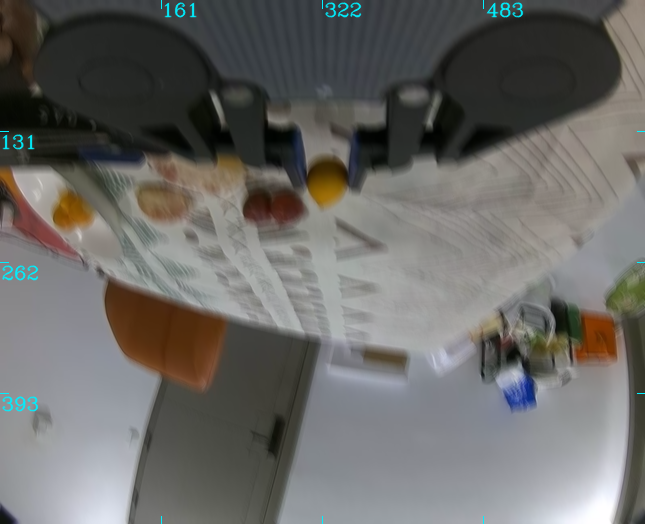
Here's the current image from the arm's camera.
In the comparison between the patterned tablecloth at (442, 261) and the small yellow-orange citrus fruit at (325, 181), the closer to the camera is the small yellow-orange citrus fruit.
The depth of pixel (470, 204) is 19 cm.
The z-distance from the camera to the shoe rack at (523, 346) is 142 cm.
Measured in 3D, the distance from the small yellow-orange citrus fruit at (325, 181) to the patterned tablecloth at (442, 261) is 15 cm.
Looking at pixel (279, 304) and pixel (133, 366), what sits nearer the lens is pixel (279, 304).
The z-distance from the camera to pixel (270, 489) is 123 cm.
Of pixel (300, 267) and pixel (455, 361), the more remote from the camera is pixel (455, 361).
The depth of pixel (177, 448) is 133 cm.
